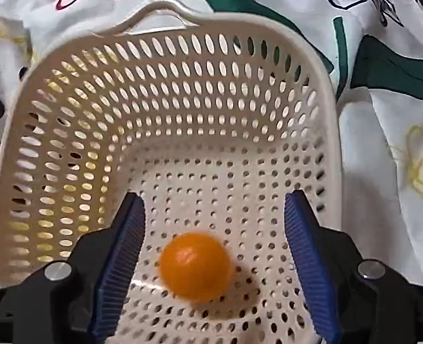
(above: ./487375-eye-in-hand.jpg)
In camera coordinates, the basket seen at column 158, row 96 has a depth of 207 millimetres.
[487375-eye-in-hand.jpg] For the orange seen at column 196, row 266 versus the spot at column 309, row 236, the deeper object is the orange seen at column 196, row 266.
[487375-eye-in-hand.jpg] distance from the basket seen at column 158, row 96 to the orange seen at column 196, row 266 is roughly 100 millimetres
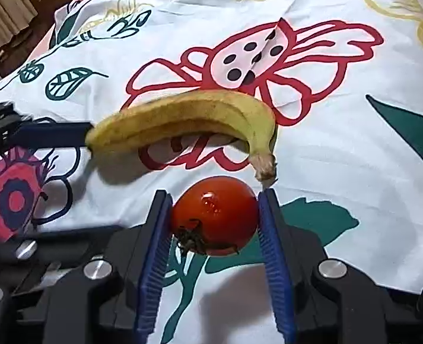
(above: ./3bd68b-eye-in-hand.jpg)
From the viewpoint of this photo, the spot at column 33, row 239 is 140 millimetres away.
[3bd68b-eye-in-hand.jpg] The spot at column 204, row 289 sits 155 millimetres from the camera.
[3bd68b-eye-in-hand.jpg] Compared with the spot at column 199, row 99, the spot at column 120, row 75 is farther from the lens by 96 millimetres.
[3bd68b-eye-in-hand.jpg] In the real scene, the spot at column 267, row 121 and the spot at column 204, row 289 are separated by 100 millimetres, point to point.
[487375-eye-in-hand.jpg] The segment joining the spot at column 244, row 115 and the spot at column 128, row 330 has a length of 133 millimetres.
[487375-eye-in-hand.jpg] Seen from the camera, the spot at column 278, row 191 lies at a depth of 195 millimetres.
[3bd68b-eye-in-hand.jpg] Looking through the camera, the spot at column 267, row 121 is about 203 millimetres away.
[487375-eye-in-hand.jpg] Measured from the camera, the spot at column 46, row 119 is 204 millimetres away.
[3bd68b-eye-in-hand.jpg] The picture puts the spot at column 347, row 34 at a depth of 233 millimetres.
